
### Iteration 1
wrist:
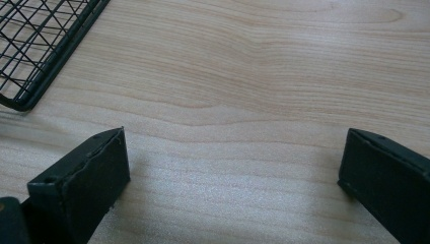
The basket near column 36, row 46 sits 13.0 cm from the camera.
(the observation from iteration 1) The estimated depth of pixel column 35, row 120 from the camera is 10.8 cm.
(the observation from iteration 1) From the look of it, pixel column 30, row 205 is 5.3 cm from the camera.

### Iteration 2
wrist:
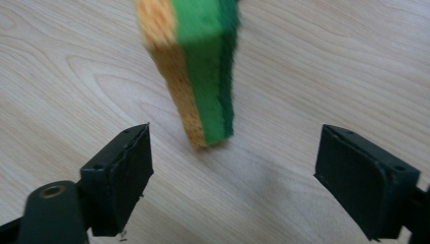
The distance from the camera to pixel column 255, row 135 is 14.2 cm.
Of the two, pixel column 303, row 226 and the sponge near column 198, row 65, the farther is pixel column 303, row 226.
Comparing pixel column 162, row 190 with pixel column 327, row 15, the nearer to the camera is pixel column 162, row 190.

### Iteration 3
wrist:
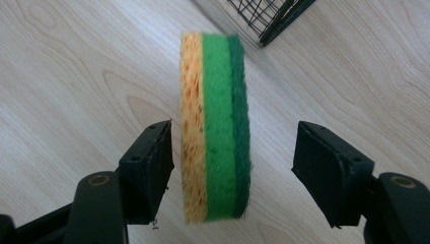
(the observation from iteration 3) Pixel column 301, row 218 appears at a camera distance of 18.3 cm.

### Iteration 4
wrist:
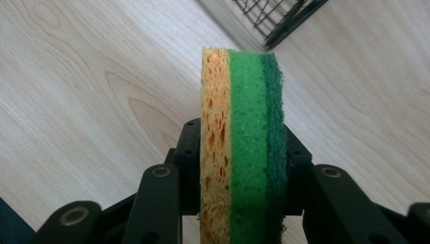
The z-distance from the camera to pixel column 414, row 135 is 18.0 cm.
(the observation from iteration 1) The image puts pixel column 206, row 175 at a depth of 9.6 cm.
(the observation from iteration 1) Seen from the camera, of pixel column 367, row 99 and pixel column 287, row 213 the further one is pixel column 367, row 99.
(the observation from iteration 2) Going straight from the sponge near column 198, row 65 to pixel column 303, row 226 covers 11.2 cm.
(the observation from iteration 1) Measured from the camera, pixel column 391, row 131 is 10.5 cm away.
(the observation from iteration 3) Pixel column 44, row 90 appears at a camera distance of 17.5 cm.
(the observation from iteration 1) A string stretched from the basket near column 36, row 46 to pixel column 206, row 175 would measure 12.8 cm.
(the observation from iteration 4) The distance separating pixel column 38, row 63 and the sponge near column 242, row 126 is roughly 19.4 cm.
